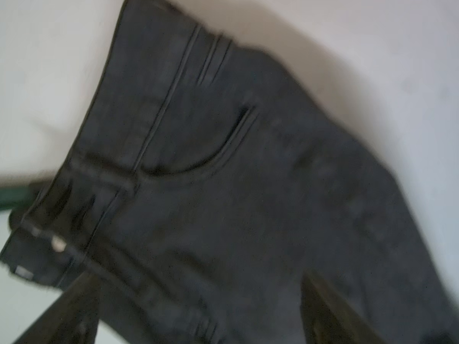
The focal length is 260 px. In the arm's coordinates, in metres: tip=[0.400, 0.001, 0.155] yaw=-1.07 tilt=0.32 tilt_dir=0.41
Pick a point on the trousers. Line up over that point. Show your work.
Trousers: at (213, 191)
Going straight down, the gripper lands at: (193, 183)
Offset right in the picture ≈ 0.016 m
Offset up in the picture ≈ -0.006 m
Picture right, in the arm's axes = (cos(yaw), sin(yaw)) = (cos(-1.07), sin(-1.07)) = (0.480, -0.877)
Picture up, in the arm's axes = (-sin(yaw), cos(yaw)) = (0.877, 0.480)
Move = offset right · picture right + offset up · picture up = 0.016 · (0.480, -0.877) + (-0.006) · (0.877, 0.480) = (0.002, -0.017) m
New position = tip + move = (0.400, 0.001) + (0.002, -0.017) = (0.402, -0.016) m
Distance to move = √(0.002² + (-0.017)²) = 0.017 m
Already lined up (within 0.02 m)? 0.017 < 0.02, so yes
